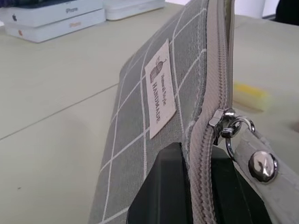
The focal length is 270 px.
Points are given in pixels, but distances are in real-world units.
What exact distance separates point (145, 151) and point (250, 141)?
6.8cm

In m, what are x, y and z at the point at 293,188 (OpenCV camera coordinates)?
(0.036, 0.020, 0.065)

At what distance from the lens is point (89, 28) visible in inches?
22.57

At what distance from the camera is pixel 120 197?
0.135 metres

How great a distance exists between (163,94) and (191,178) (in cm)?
7.8

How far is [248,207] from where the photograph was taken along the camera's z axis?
2.34 inches

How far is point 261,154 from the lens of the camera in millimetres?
70

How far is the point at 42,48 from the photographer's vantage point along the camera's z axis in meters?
0.475

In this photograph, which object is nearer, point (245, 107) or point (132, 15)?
point (245, 107)

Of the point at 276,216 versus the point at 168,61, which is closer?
the point at 276,216

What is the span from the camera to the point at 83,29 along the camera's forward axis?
56.4 cm

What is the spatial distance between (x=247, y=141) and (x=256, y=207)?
20 mm

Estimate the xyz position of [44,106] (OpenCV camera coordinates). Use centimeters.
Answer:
(-11.7, -0.6, 30.8)

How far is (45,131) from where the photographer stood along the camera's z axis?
26.7 cm

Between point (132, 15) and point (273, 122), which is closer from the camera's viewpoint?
point (273, 122)

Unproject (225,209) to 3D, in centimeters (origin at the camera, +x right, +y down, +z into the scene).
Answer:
(1.7, 2.2, 5.9)

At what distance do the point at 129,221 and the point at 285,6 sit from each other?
921mm

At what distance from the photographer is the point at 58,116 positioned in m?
0.291

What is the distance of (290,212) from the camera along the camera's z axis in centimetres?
6.4

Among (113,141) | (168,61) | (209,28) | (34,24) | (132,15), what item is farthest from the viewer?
(132,15)

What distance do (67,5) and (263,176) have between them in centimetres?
53.4

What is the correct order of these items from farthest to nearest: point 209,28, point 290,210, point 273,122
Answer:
1. point 273,122
2. point 209,28
3. point 290,210
